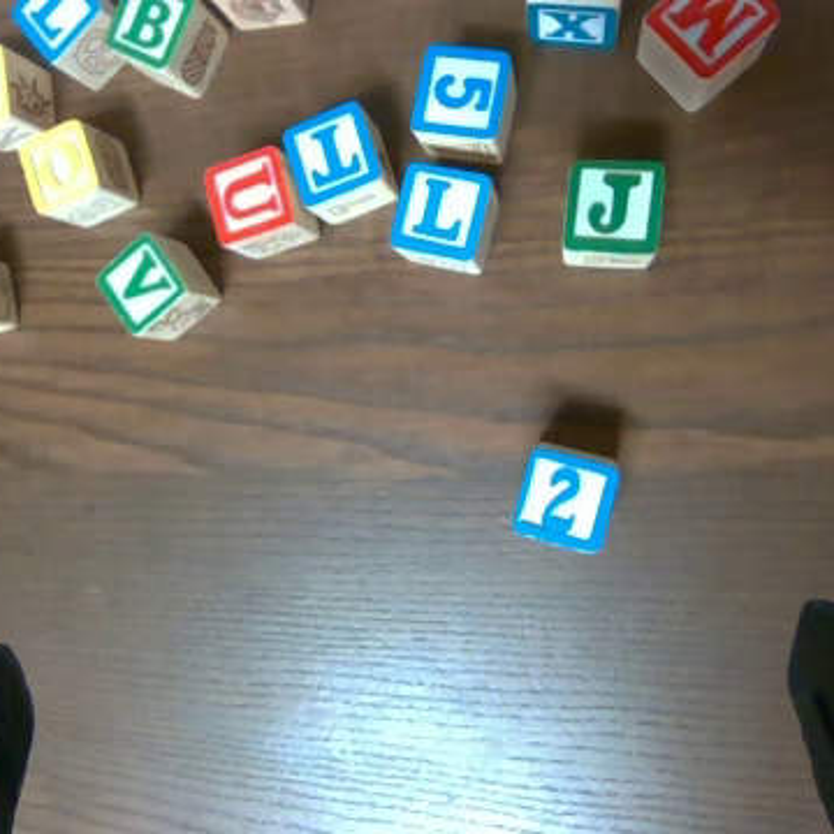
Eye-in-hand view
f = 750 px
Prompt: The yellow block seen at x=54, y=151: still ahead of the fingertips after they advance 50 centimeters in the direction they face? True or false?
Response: False.

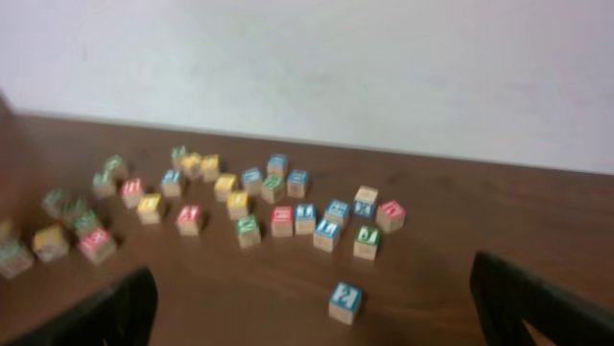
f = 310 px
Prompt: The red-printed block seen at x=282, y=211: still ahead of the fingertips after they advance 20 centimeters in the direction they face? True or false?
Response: True.

